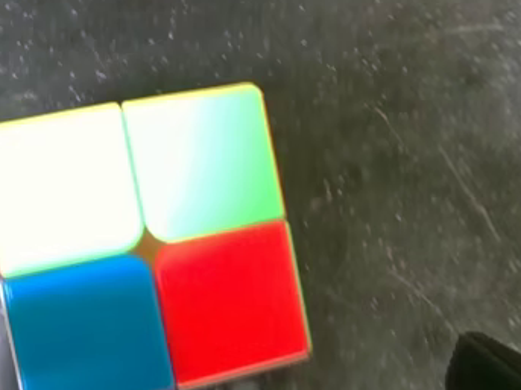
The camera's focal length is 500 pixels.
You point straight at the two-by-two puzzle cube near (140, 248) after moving 1.3 cm to the left and 2.3 cm up.
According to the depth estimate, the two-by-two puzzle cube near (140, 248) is 8.6 cm from the camera.
